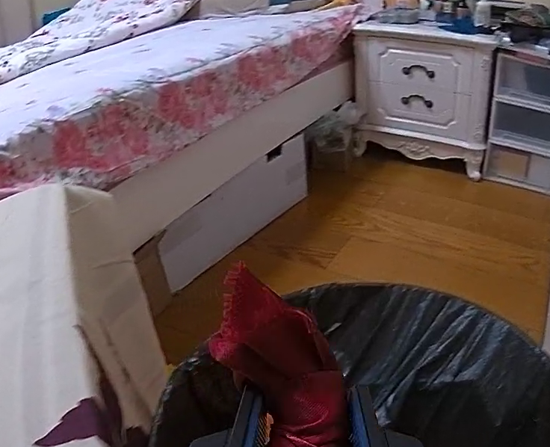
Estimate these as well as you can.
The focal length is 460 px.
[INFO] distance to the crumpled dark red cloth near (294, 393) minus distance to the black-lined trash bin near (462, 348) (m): -0.20
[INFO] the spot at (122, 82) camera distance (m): 0.92
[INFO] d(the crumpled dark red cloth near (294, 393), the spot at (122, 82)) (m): 0.95
